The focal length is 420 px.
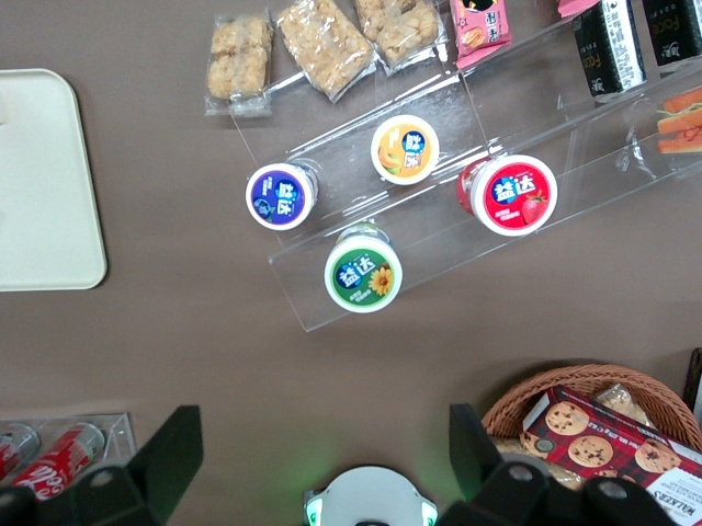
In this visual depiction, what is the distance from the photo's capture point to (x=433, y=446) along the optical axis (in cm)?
59.8

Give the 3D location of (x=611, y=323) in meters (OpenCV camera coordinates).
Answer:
(0.333, 0.078, 0.545)

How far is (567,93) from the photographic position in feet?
1.566

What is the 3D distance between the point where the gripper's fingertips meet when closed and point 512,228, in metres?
0.192

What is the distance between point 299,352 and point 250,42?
1.241 ft

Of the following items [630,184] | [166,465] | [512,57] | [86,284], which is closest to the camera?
[166,465]

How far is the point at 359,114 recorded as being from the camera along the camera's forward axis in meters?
0.490

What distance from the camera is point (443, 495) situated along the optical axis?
2.029ft

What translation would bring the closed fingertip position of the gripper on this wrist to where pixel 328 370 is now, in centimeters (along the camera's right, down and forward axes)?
(-2.7, 9.3, 42.0)

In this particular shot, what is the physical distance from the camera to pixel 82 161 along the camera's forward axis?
51.4cm

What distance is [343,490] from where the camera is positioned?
1.919 ft

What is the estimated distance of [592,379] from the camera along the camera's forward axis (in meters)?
0.502

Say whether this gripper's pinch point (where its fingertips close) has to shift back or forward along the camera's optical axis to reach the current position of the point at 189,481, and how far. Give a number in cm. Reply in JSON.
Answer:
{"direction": "back", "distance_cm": 2.5}

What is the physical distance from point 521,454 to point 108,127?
2.117 ft

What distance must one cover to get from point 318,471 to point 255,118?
49.4cm

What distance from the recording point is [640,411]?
20.92 inches

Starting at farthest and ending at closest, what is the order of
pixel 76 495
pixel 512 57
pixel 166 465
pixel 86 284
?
1. pixel 86 284
2. pixel 512 57
3. pixel 166 465
4. pixel 76 495

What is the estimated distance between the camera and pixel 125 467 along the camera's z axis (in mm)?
104

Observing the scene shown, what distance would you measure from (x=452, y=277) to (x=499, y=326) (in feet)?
0.301

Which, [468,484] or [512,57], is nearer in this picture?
[468,484]

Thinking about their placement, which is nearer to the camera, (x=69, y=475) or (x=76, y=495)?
(x=76, y=495)

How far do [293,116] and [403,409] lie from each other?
0.410m

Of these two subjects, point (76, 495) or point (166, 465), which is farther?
point (166, 465)

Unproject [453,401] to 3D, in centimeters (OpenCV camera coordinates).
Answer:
(13.4, 19.0, 58.0)

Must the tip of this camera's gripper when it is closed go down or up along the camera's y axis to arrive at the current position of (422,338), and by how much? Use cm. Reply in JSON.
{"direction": "down", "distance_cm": 4.5}

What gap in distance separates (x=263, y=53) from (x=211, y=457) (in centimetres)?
54.8

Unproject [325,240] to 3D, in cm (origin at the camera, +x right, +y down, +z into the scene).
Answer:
(-2.7, -2.1, 38.1)
